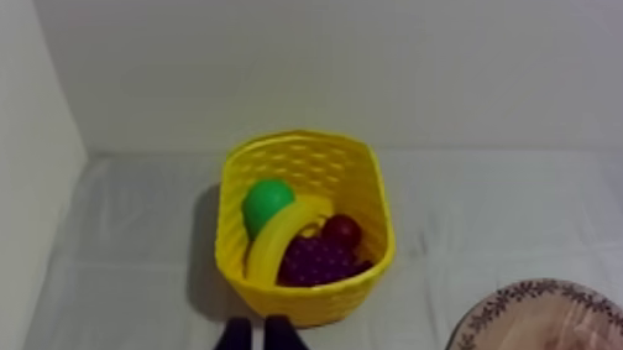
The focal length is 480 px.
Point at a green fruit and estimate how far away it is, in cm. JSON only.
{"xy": [270, 196], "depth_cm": 61.2}
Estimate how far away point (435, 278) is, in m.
0.572
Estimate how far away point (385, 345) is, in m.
0.520
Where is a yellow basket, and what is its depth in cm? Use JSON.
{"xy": [325, 163], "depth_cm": 65.1}
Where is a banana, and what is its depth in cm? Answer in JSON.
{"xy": [302, 213], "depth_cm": 59.2}
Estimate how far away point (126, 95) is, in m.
0.728
